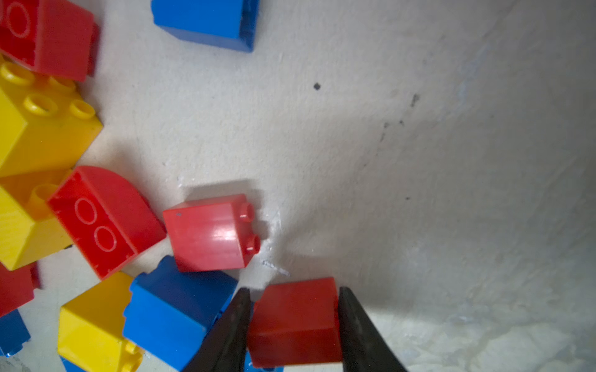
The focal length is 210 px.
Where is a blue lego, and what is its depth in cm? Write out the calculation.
Location: (214, 22)
Opposite edges: (159, 26), (255, 26)
Size in the image = 255 - 159 = 96 px
Real size ≈ 4.0 cm
Depth = focal length * real size / size in the image = 210 * 4.0 / 96 = 8.8 cm
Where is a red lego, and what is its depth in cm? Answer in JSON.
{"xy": [108, 220], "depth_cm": 11.0}
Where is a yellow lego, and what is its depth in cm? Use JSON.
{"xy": [94, 345], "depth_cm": 11.1}
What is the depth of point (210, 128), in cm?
10.8
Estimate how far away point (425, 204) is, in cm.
9.7
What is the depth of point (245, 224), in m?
0.108
